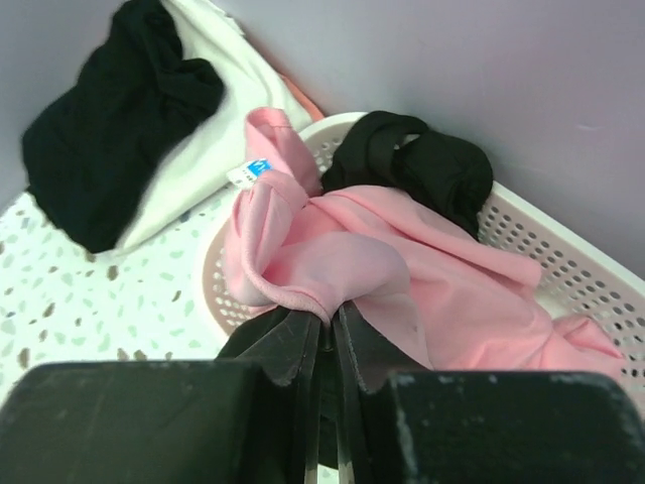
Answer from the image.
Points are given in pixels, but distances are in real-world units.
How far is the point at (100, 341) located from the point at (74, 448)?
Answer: 48.8 centimetres
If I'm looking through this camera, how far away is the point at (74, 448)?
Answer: 3.0 centimetres
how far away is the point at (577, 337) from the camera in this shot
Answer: 31.6 centimetres
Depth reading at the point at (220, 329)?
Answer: 32.3 centimetres
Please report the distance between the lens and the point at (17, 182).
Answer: 56.4 centimetres
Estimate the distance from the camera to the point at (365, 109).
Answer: 40.0 centimetres
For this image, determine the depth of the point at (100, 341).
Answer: 44.4 centimetres
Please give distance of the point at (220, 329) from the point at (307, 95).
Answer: 29.9 centimetres
